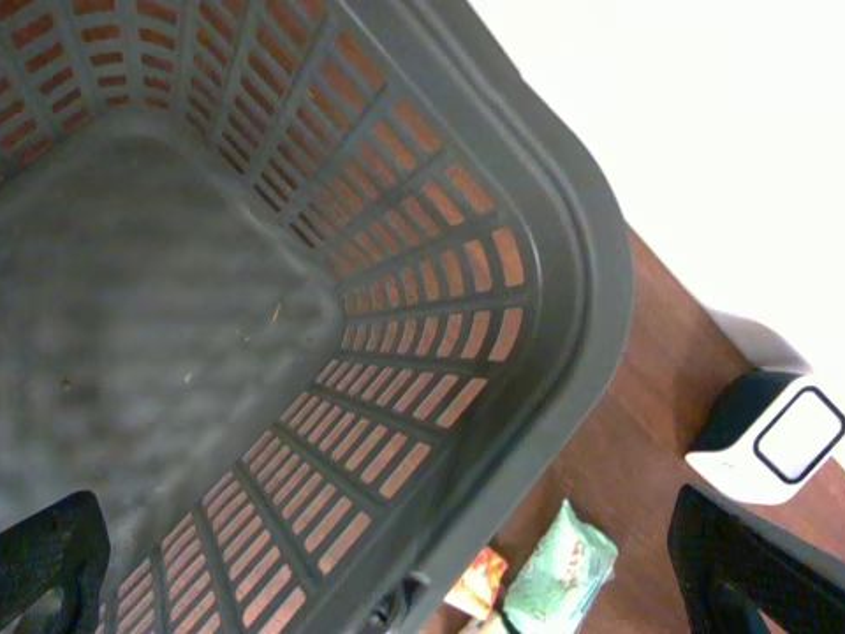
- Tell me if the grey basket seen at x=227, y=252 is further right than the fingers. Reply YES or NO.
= NO
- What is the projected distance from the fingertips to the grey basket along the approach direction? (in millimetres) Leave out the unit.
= 325
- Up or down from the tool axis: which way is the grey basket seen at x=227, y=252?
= down
